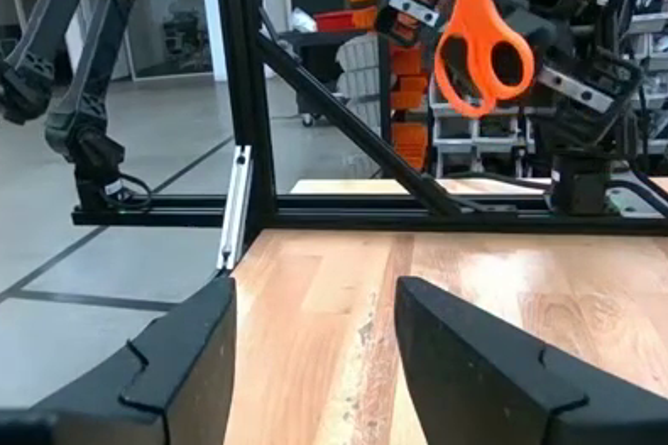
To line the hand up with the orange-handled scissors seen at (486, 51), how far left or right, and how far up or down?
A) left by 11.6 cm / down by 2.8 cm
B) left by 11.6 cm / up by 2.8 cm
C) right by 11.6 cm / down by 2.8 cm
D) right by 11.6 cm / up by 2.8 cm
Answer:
D
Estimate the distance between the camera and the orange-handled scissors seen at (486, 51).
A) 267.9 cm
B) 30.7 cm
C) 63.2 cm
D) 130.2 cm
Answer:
B
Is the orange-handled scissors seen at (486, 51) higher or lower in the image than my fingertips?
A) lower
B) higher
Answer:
B
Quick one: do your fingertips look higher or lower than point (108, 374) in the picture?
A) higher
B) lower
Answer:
A
